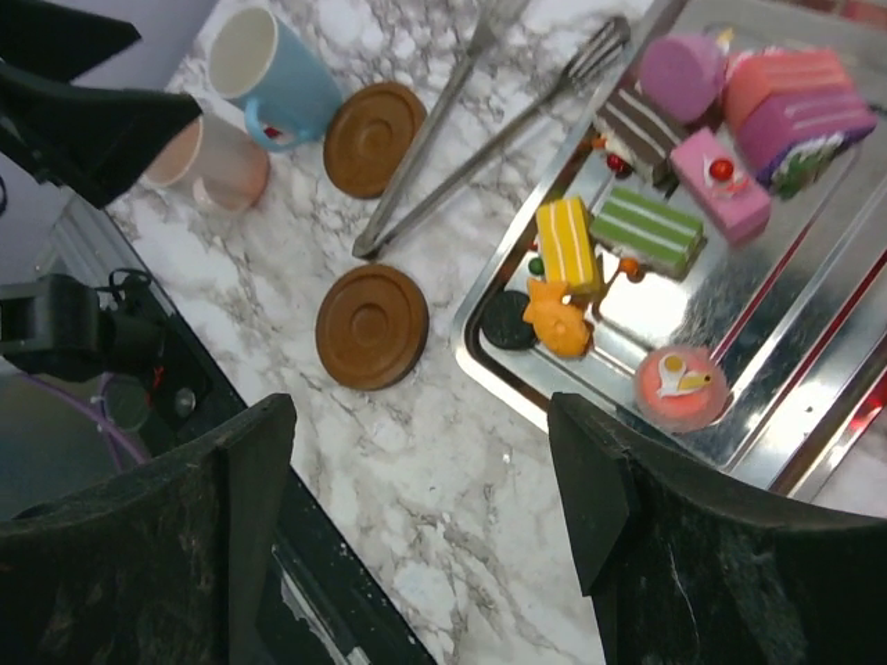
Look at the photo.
(1) How wide do my fingers need to spread to hold the round pink cake at [688, 412]? Report lengths in centimeters. No need to be exact. Tell me briefly.
Solution: About 5 centimetres, judging by the image.
(2) Planning a pinch grasp on the blue cup: how wide is it? Report lengths in centimeters. No need to be exact. Tell me briefly.
Solution: Around 8 centimetres across.
